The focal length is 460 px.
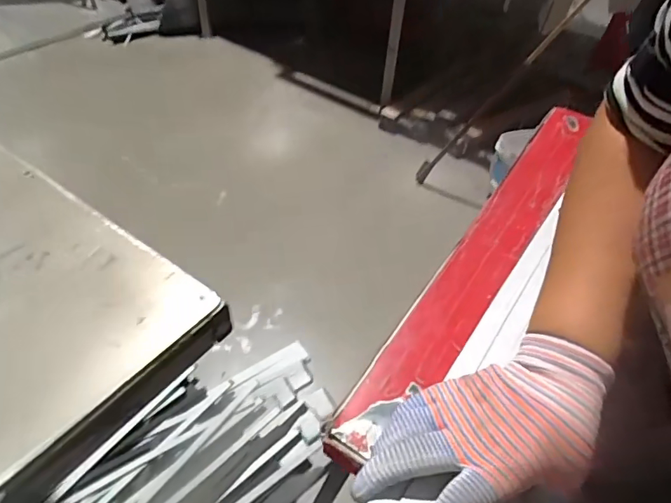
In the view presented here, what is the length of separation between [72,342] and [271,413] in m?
0.848

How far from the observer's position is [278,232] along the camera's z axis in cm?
232.4

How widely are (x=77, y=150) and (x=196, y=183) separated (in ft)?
1.586

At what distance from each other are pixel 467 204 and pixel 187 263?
1.327 meters

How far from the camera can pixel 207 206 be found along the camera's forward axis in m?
2.117

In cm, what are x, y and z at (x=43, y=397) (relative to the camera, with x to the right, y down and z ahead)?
(-24.9, 12.4, 39.5)

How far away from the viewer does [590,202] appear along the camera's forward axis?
0.352m

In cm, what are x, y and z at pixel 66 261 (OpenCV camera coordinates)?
(-28.8, 1.1, 49.6)

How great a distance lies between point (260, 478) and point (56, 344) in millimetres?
798

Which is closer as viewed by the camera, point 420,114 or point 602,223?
point 602,223

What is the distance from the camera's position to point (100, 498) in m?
1.017

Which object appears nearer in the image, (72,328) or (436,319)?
(72,328)

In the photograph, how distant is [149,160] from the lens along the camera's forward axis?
6.677ft

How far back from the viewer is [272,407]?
1220mm

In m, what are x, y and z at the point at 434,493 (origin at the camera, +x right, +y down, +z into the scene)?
(0.064, 0.156, 0.299)

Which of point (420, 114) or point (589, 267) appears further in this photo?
point (420, 114)

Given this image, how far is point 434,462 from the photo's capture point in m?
0.287

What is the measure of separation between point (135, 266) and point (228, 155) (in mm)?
1777

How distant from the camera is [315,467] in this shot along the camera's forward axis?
1.129 m

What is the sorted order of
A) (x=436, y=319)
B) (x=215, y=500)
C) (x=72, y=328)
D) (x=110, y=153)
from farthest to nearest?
(x=110, y=153), (x=215, y=500), (x=436, y=319), (x=72, y=328)

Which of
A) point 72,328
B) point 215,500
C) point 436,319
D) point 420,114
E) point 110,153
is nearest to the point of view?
point 72,328

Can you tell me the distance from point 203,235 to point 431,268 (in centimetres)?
112.8

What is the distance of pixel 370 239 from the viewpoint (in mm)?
2445
